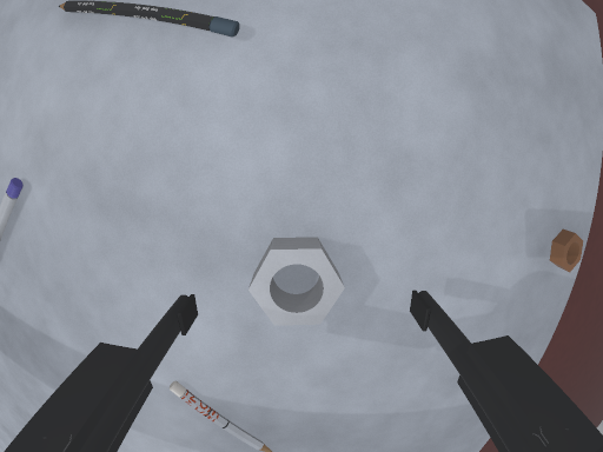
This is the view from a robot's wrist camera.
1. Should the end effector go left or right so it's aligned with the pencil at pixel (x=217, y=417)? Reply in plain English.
Looks like left.
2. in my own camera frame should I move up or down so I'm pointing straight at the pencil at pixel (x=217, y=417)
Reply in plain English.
Down, toward the pencil at pixel (x=217, y=417).
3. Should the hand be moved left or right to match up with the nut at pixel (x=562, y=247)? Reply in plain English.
Looks like right.
